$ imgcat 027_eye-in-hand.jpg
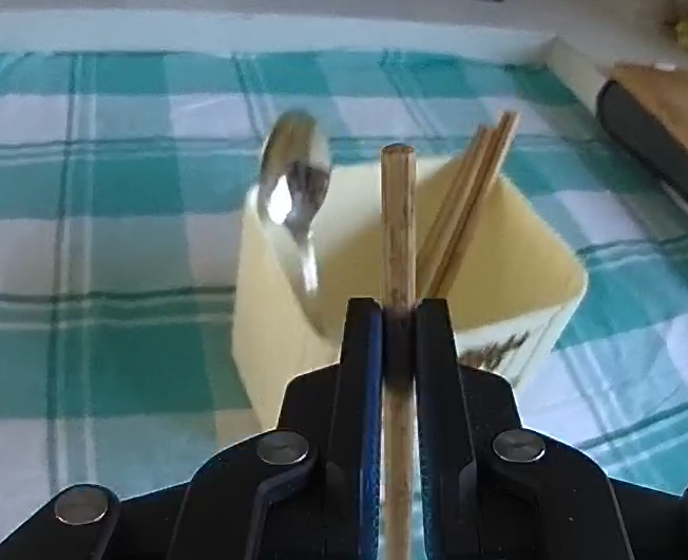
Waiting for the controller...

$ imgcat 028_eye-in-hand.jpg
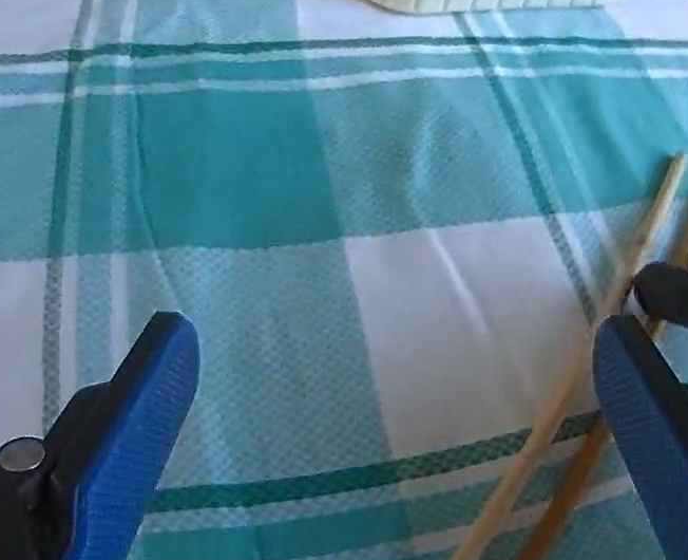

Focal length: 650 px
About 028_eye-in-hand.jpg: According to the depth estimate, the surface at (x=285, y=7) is 269mm from the camera.
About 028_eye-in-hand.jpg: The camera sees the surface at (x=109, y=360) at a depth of 184mm.
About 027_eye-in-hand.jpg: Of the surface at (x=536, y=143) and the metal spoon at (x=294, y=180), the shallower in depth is the metal spoon at (x=294, y=180).
